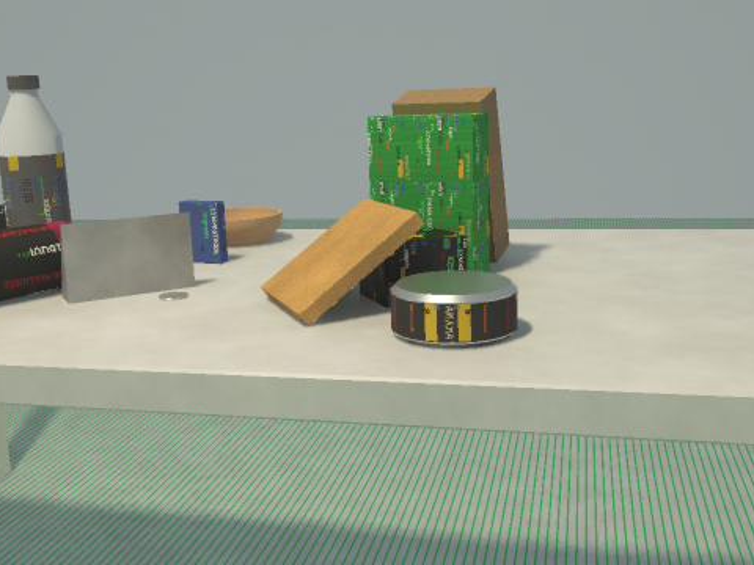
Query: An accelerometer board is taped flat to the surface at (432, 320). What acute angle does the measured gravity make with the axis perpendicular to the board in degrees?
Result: about 90°
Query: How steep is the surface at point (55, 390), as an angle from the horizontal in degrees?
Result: about 90°
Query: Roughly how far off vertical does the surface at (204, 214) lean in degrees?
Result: about 0°
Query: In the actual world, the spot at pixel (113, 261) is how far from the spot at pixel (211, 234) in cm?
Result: about 14.7 cm
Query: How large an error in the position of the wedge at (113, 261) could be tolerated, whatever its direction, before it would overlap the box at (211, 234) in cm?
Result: about 7.6 cm
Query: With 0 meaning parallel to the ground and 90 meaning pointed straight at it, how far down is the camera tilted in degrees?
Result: about 12°
